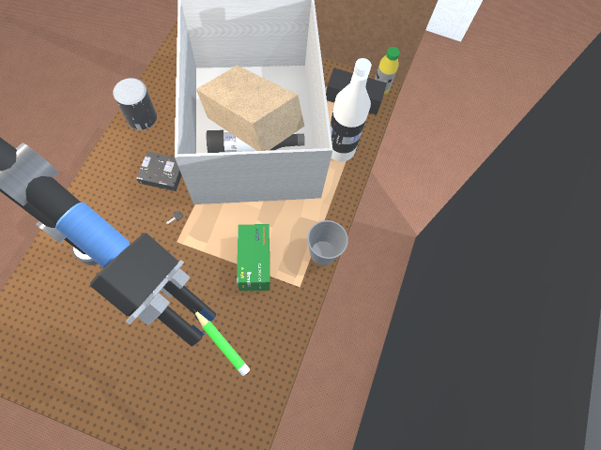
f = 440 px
Prompt: From where the camera stands, is the bottle at (x=388, y=67) or the marker at (x=223, y=344) closer?
Response: The marker.

Prompt: How far from the marker at (x=223, y=344) is point (x=377, y=275) (centimetres)?
Response: 143.8 centimeters.

Prompt: Tell me how far into the scene point (x=377, y=275) sits, measured from the camera. Answer in centimetres.
Response: 195.7 centimeters.

Prompt: Given point (x=463, y=46) and the box at (x=160, y=172), return the one closer to the camera.
Response: The box at (x=160, y=172).

